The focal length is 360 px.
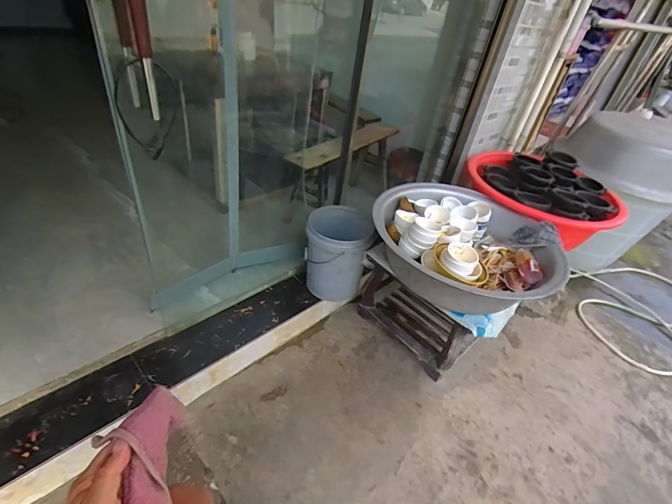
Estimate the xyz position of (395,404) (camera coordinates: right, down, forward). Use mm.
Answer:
(261, 669, 1582)

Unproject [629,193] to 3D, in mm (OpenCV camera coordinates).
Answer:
(1735, -349, 2141)

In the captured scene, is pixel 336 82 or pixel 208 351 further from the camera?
pixel 336 82

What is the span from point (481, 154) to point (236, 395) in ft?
6.02

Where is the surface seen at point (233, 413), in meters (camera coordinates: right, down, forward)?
(-0.409, 0.642, 1.439)

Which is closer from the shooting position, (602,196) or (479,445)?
(479,445)

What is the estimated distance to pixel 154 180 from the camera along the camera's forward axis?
168.9 centimetres

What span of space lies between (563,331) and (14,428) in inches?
99.77

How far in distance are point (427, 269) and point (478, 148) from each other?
1168 millimetres

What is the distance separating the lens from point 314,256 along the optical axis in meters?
1.70

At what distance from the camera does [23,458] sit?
3.603 feet

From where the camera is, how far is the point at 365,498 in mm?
1294

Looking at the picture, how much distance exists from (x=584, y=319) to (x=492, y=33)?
5.624 feet

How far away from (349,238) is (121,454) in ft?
4.22

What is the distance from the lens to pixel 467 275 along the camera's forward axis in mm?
1308

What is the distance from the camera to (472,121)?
1986mm

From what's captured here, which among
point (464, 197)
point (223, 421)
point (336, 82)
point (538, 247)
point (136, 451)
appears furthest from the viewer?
point (336, 82)

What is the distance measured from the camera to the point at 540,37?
1.98m

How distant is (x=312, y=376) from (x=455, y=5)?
1963mm

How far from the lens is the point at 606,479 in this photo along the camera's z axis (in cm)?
145.3

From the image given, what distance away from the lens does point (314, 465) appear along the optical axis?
136.1 cm

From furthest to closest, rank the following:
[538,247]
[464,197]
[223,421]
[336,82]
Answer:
[336,82] → [464,197] → [538,247] → [223,421]

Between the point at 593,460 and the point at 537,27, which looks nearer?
the point at 593,460
